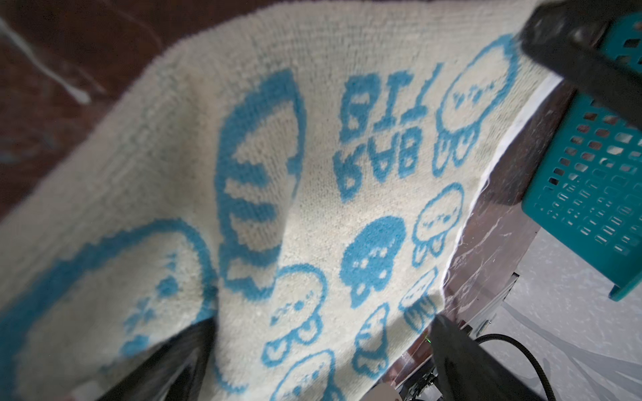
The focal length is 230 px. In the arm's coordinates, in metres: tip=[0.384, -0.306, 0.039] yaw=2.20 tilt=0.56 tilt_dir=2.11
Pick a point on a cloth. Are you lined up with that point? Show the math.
Cloth: pixel (304, 237)
Going straight down, the gripper lands at: (295, 292)
Gap right in the image ≈ 0.005 m
Gap up in the image ≈ 0.029 m
Image right, in the arm's axes = (cos(yaw), sin(yaw)) = (cos(2.20), sin(2.20)) = (-0.589, 0.808)
Image up, in the arm's axes = (-sin(yaw), cos(yaw)) = (-0.808, -0.589)
Move = gap right × image right + gap up × image up = 0.005 × (-0.589, 0.808) + 0.029 × (-0.808, -0.589) = (-0.026, -0.013) m
Goal = tip + move = (0.384, -0.306) + (-0.026, -0.013) = (0.358, -0.319) m
Length of the move = √((-0.026)² + (-0.013)²) = 0.029 m
Lined up (within 0.02 m)? 0.029 ≥ 0.02, so no
